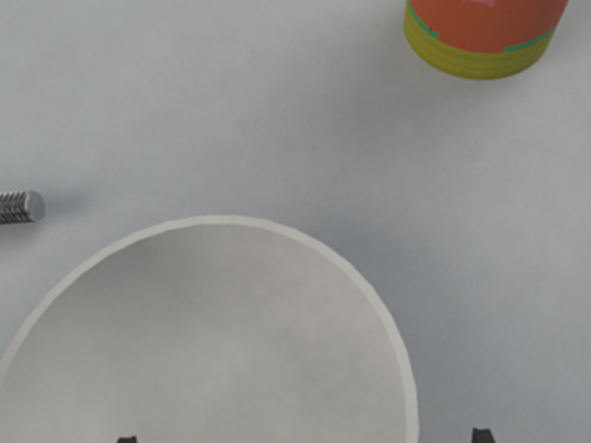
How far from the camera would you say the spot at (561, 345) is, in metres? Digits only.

0.157

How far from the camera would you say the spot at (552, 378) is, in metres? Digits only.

0.153

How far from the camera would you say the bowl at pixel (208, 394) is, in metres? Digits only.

0.159

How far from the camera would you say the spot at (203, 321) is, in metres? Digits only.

0.169

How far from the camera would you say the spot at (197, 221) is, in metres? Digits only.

0.156

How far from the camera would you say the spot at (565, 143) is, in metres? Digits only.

0.192

